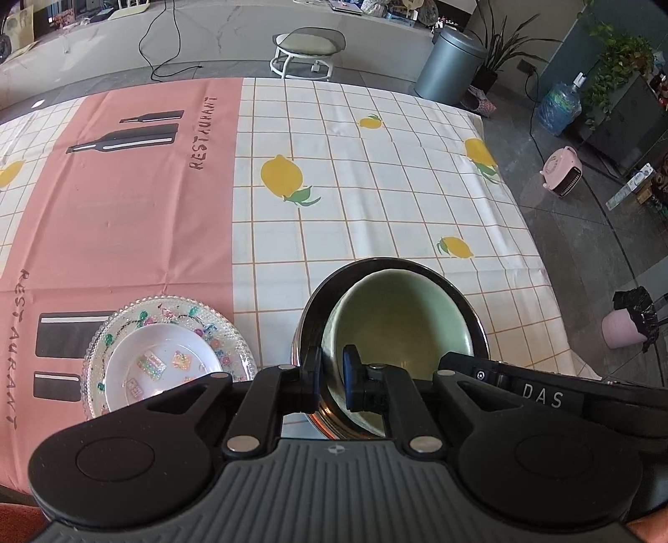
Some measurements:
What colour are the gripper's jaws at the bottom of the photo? The gripper's jaws are black.
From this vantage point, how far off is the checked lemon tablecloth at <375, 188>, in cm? 35
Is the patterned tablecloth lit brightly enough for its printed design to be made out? Yes, the scene is bright enough to see the printed design clearly.
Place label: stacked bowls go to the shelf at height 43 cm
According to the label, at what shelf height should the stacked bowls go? 43 cm
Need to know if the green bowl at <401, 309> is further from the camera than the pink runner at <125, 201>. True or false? False.
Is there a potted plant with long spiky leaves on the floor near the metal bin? Yes, there is
